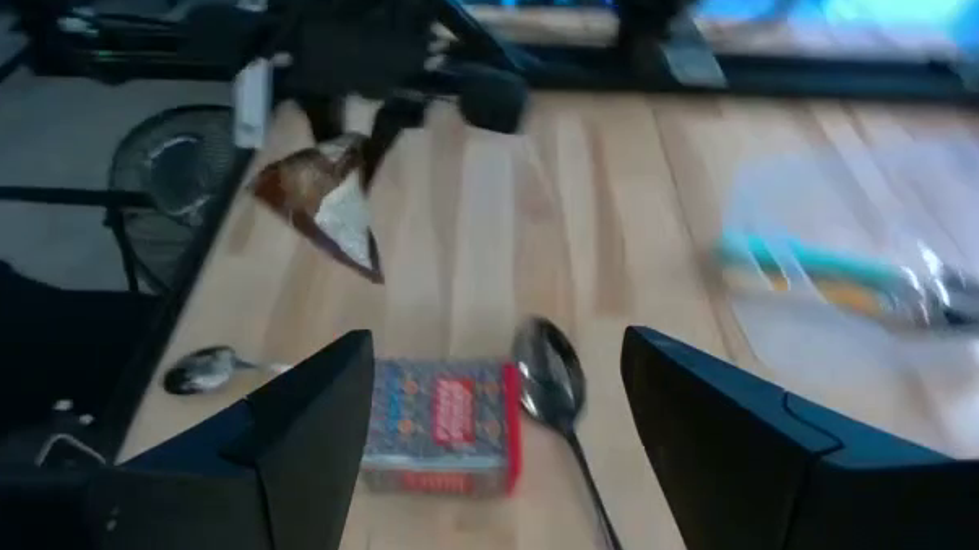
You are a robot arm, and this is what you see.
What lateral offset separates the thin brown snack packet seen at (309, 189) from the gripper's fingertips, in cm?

Just about 9 centimetres to the left.

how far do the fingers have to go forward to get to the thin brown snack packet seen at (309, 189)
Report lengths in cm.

It's 17 centimetres.

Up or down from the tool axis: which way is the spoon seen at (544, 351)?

It's down.

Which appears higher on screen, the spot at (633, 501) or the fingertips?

In the photo, the fingertips appear higher than the spot at (633, 501).

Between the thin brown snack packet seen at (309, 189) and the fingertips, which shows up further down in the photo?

The fingertips are further down in the photo.

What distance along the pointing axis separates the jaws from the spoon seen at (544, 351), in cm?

19 centimetres in the pointing direction.

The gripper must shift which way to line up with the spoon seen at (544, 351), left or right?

Right, judging by the image.

